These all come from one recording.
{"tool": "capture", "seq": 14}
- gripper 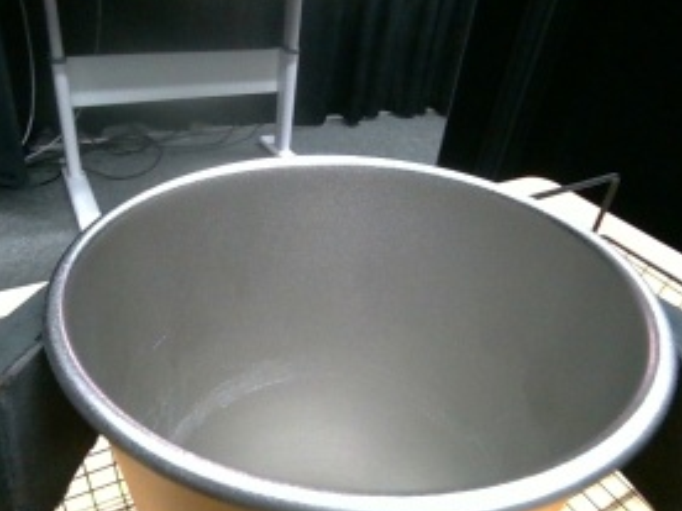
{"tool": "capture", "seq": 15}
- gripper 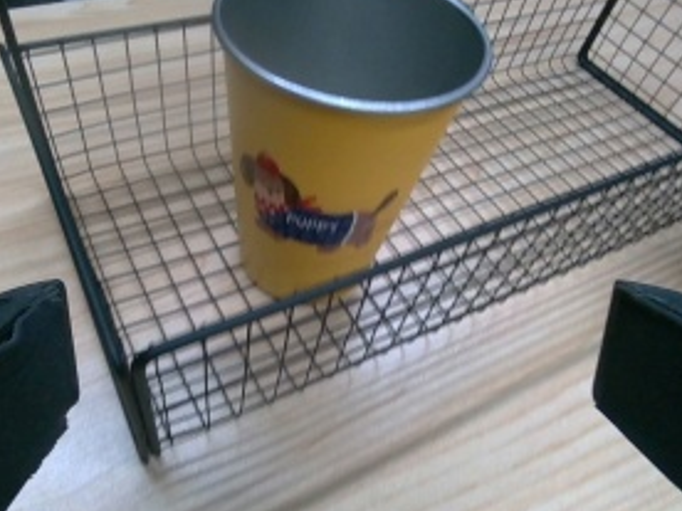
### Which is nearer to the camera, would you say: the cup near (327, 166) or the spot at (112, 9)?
the cup near (327, 166)

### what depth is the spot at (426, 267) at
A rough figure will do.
about 0.3 m

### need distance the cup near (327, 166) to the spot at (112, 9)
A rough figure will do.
about 0.3 m

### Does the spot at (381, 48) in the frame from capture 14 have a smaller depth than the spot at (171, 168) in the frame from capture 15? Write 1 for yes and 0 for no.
0

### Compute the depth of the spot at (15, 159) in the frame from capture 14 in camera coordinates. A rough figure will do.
about 1.3 m

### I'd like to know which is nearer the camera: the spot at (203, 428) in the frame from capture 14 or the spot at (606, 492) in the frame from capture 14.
the spot at (203, 428) in the frame from capture 14

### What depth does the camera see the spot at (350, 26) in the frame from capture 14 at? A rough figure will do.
about 2.2 m

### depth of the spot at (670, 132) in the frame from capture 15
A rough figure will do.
about 0.4 m

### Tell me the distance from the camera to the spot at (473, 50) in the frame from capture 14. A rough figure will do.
about 1.4 m

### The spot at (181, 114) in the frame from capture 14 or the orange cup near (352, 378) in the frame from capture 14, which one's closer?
the orange cup near (352, 378) in the frame from capture 14

